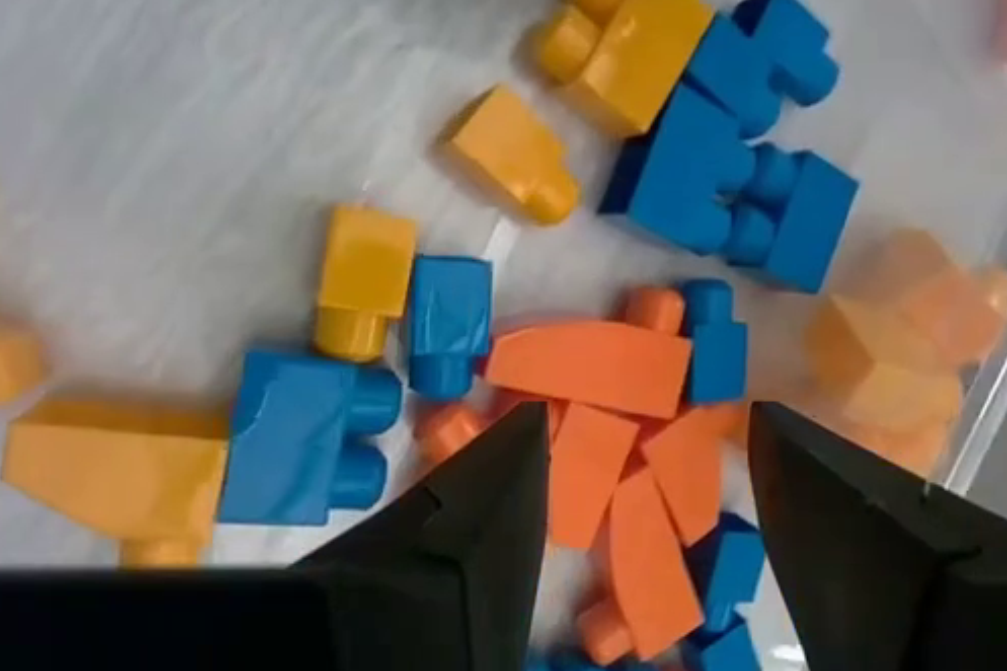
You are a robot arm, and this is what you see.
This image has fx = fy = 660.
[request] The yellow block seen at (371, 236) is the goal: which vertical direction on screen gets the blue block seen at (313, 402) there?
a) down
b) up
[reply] b
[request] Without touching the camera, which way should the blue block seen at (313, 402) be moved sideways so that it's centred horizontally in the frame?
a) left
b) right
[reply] b
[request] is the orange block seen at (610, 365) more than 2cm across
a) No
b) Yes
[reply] b
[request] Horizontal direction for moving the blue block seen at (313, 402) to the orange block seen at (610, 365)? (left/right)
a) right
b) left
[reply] a
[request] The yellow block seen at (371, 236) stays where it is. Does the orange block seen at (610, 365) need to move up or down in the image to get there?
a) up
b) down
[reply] a
